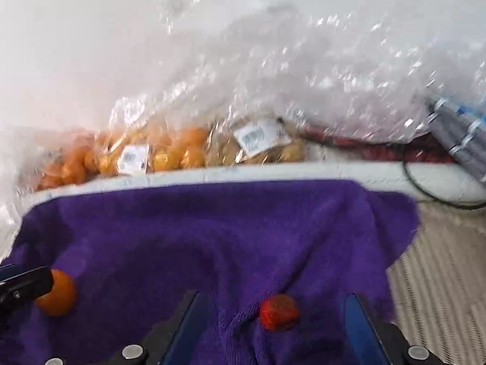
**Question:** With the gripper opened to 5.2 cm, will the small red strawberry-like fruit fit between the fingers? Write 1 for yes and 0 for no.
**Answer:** 1

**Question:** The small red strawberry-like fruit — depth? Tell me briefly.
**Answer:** Around 16 cm.

